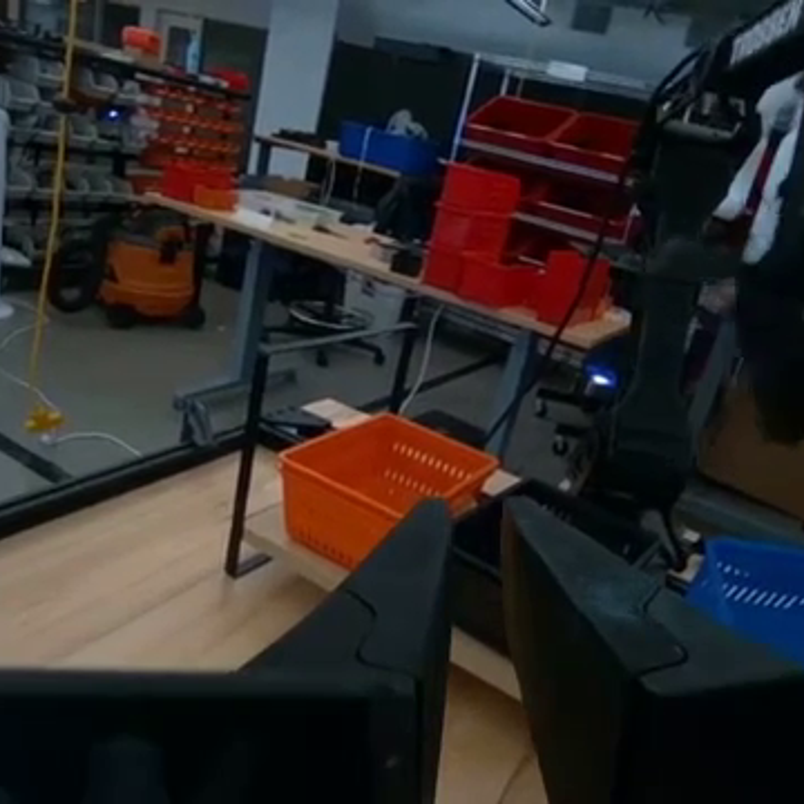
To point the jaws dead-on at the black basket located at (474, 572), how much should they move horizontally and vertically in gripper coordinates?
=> Move 2.4 centimeters right and 19.3 centimeters down.
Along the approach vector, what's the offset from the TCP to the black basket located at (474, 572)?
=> Roughly 29.0 centimeters ahead of the tips.
